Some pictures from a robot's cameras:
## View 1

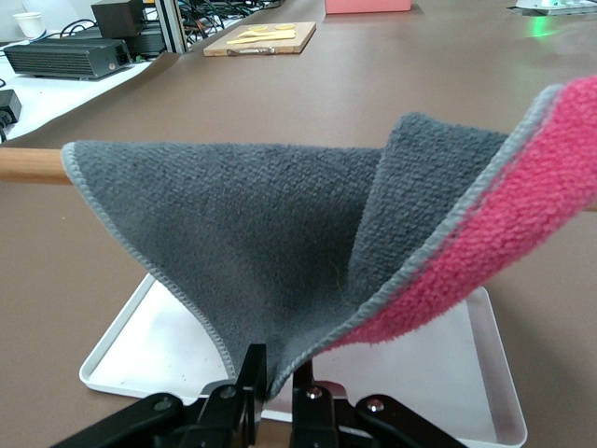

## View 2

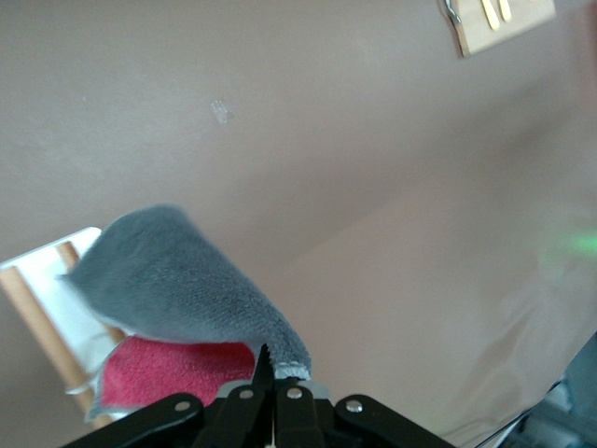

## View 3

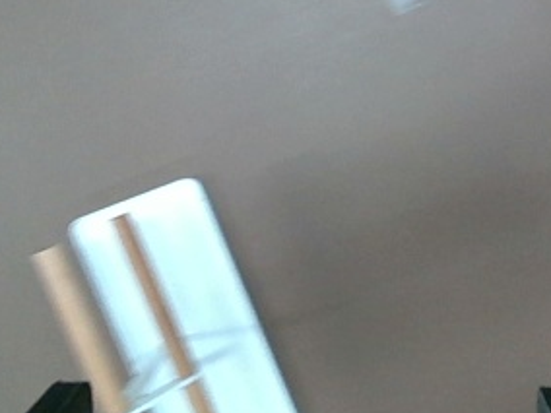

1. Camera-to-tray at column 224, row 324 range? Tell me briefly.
619 mm.
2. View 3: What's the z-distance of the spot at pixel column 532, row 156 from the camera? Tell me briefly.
561 mm, roughly.
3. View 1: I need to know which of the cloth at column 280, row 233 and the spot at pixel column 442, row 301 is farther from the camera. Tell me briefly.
The cloth at column 280, row 233.
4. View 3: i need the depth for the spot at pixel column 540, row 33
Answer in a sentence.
It's roughly 540 mm from the lens.
